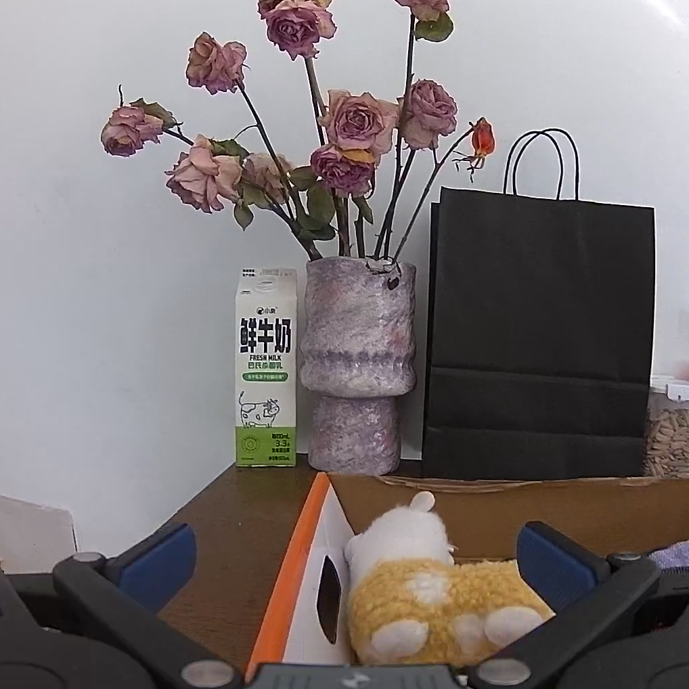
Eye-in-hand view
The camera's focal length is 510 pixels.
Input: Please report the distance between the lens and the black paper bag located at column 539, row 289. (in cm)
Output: Somewhere near 50.9 centimetres.
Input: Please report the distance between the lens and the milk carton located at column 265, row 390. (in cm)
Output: Somewhere near 56.9 centimetres.
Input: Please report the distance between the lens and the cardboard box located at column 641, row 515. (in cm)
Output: Somewhere near 34.1 centimetres.
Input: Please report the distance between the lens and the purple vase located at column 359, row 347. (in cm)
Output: Somewhere near 52.1 centimetres.
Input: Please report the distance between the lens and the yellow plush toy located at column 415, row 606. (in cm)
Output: Somewhere near 21.1 centimetres.
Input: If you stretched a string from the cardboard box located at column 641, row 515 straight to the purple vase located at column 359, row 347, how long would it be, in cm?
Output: Best guess: 31.7 centimetres.
